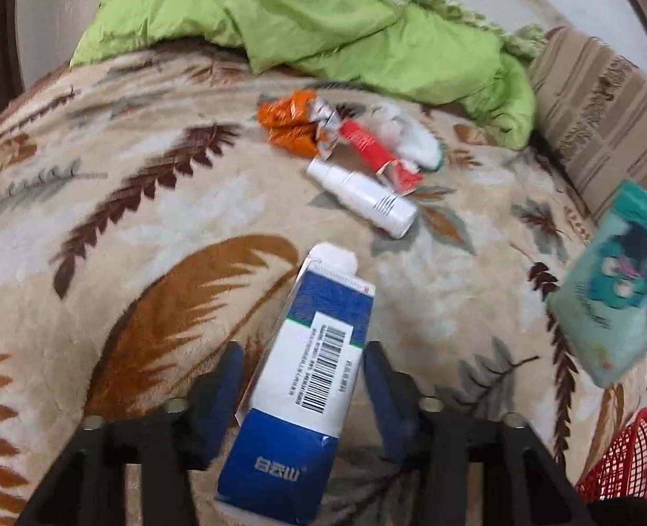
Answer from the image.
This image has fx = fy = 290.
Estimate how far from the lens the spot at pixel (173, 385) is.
11.5cm
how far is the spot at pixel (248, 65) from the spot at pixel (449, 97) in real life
42.0cm
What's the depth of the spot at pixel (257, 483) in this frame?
7.2cm
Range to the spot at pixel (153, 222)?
17.4cm
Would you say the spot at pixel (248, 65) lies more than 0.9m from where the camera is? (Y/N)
N
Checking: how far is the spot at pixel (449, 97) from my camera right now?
52.3cm
